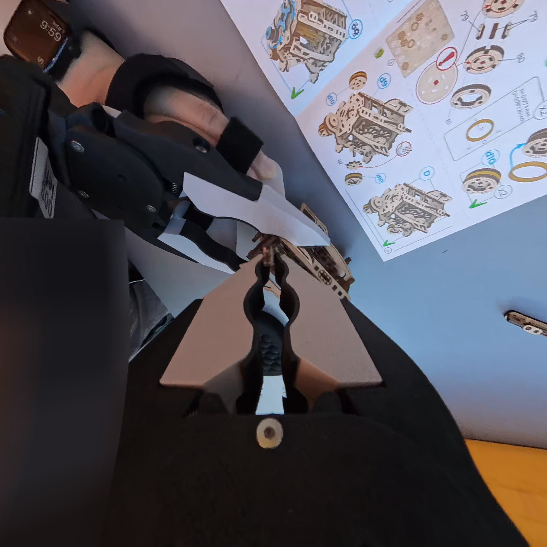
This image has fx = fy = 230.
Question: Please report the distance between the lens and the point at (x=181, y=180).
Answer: roughly 124 millimeters

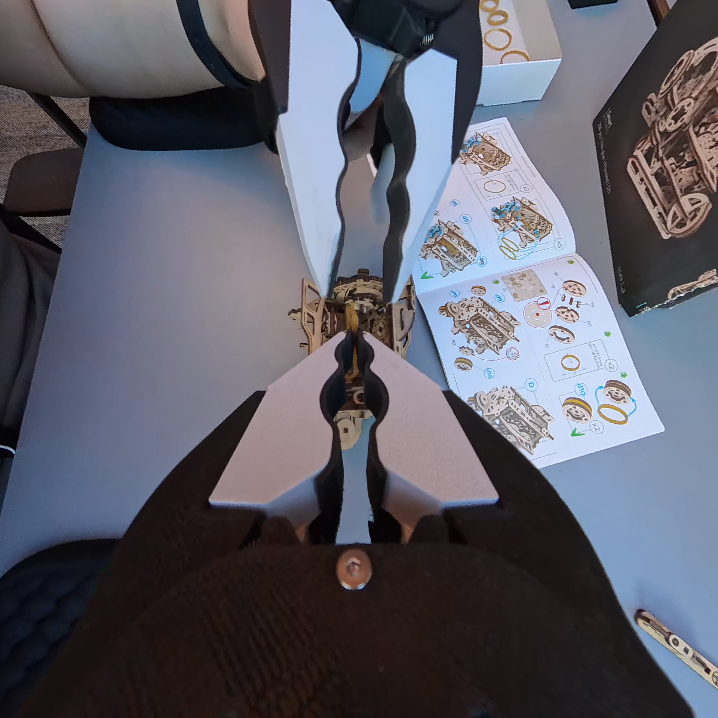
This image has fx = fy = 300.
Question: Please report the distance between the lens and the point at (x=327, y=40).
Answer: roughly 108 millimeters

